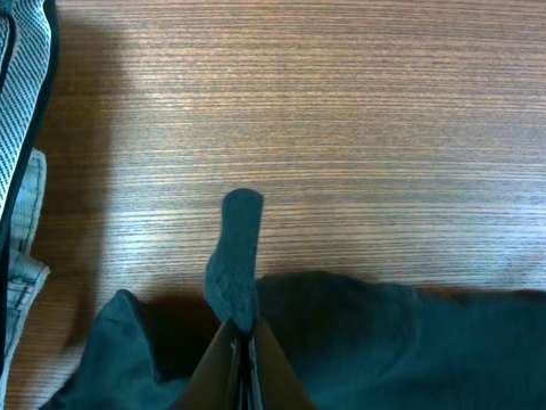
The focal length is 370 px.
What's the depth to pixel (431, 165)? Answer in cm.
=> 22.4
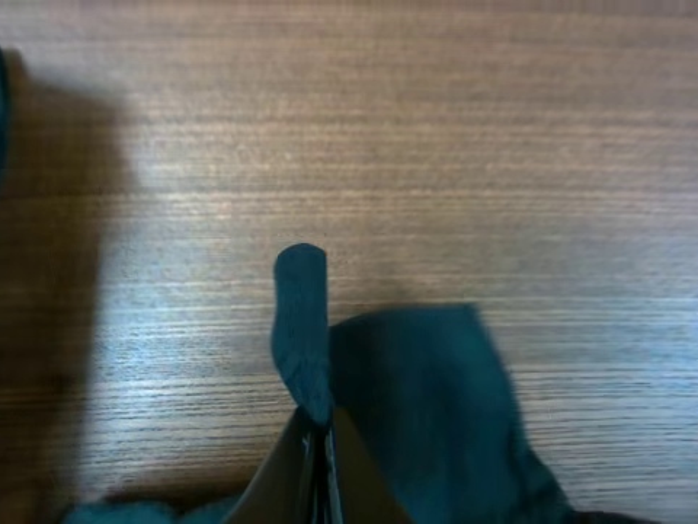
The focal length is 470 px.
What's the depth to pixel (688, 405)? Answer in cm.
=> 18.2
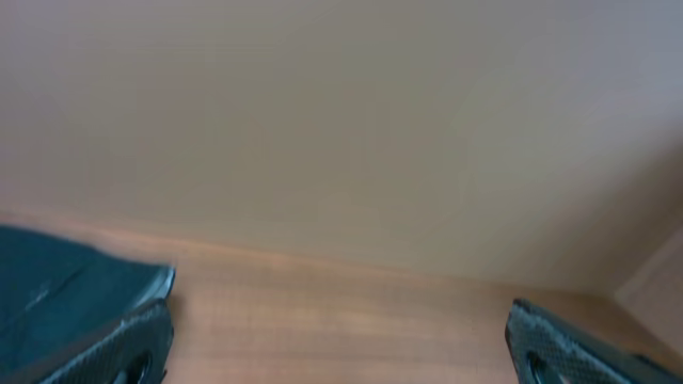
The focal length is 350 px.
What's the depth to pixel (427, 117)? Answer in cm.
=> 58.4
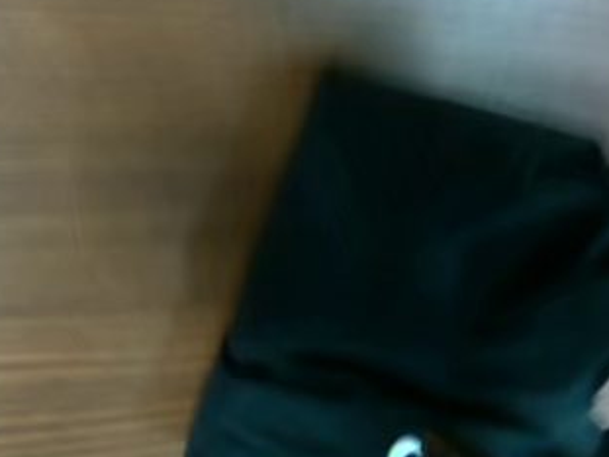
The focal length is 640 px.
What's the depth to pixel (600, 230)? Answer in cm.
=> 24.8
